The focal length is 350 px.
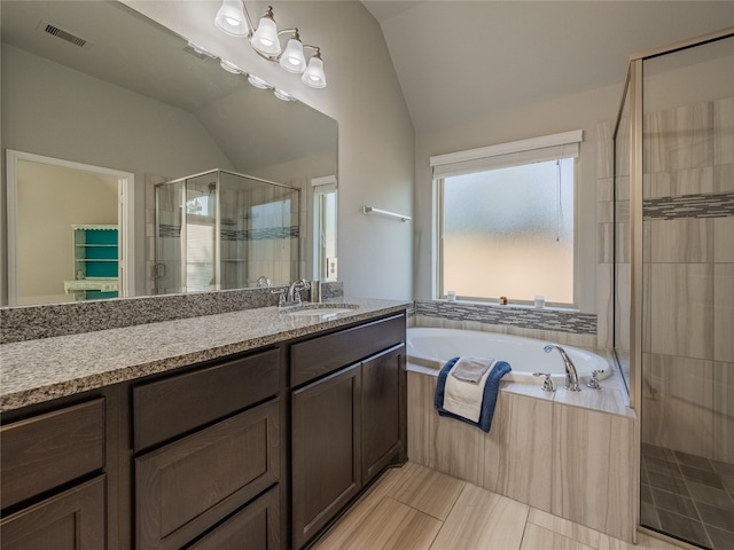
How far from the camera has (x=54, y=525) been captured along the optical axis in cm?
65

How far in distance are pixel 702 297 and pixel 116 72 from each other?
2.94 m

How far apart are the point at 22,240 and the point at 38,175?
0.66 ft

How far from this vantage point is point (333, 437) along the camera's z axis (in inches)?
53.1

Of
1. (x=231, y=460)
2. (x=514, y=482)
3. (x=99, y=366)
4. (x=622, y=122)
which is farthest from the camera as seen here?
(x=622, y=122)

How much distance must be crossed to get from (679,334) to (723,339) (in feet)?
0.60

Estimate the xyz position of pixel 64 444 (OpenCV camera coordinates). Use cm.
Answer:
(-57, 32, 66)

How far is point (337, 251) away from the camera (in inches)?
87.7

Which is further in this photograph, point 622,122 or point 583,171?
point 583,171

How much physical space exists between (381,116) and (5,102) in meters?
2.14

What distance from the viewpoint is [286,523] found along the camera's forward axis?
3.84ft

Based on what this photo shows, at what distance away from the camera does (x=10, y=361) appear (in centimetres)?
77

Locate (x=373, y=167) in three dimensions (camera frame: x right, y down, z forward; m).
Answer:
(0.05, -0.79, 2.55)

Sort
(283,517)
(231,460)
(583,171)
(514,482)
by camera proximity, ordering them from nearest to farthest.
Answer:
(231,460)
(283,517)
(514,482)
(583,171)

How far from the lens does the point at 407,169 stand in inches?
119

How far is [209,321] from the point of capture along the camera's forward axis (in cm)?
132

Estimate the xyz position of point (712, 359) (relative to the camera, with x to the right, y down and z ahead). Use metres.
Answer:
(1.87, 0.46, 1.87)

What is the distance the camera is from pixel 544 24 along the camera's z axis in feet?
7.31

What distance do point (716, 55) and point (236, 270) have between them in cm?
245

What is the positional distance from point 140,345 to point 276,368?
38 cm

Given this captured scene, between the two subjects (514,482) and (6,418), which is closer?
(6,418)

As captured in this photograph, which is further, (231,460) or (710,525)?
(710,525)

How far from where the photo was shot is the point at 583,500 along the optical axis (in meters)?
1.50
